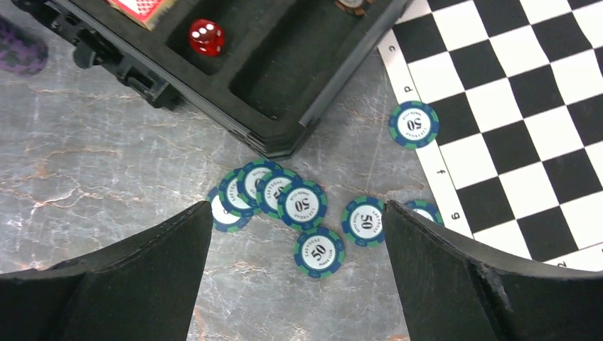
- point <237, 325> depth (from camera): 24cm.
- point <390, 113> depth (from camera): 25cm.
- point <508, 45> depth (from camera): 26cm.
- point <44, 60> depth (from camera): 27cm.
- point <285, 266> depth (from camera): 25cm.
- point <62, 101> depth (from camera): 26cm.
